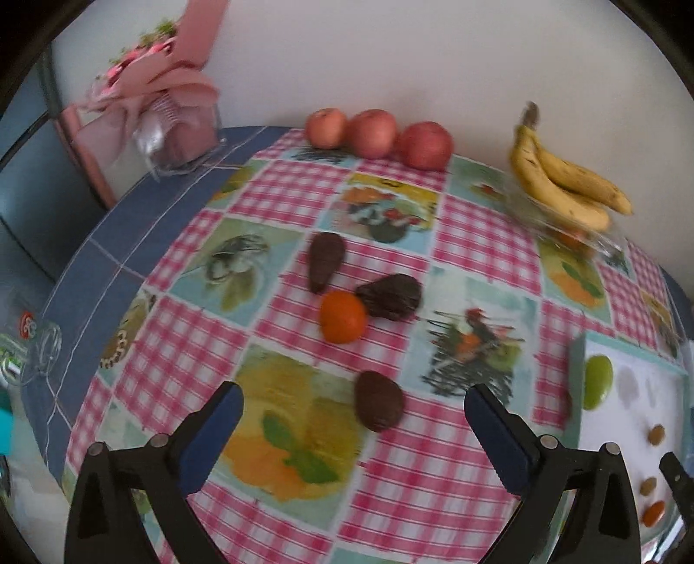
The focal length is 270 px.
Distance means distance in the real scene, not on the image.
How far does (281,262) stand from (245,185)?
157 millimetres

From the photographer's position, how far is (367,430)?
173 millimetres

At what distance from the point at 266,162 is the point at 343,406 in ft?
1.136

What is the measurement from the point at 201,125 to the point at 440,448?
0.536m

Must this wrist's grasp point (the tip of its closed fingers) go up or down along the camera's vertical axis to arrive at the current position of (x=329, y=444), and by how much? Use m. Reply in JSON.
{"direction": "down", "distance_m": 0.063}

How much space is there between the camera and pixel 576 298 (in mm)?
215

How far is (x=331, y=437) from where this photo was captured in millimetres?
171

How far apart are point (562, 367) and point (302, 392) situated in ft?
0.769

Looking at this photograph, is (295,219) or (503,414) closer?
(503,414)

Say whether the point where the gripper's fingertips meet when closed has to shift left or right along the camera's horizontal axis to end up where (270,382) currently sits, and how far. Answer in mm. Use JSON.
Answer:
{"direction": "left", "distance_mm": 61}

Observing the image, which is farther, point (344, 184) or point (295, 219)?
point (344, 184)

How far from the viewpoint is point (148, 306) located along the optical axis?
226 mm

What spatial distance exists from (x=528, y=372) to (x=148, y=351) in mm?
351

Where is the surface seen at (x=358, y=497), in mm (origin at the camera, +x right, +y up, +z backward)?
(5, -133, -148)

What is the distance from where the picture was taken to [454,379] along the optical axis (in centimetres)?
19.0

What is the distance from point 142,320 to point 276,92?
449mm

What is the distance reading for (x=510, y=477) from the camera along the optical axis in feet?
0.199

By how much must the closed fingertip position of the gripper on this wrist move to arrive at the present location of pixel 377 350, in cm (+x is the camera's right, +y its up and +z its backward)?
(2.0, -0.1, -7.4)

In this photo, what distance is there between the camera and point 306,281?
0.774 ft

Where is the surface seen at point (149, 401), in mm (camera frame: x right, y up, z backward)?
(-181, -87, -177)

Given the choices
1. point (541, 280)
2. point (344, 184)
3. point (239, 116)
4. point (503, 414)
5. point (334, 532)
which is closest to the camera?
point (503, 414)

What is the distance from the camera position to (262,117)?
41.9 centimetres

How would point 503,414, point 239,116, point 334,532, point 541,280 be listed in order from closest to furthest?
point 503,414
point 334,532
point 541,280
point 239,116

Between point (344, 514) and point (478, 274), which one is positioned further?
point (478, 274)

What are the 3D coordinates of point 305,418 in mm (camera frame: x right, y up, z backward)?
(-33, -81, -178)

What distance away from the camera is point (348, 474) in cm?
15.8

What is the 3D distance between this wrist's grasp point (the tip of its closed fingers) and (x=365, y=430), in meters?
0.070
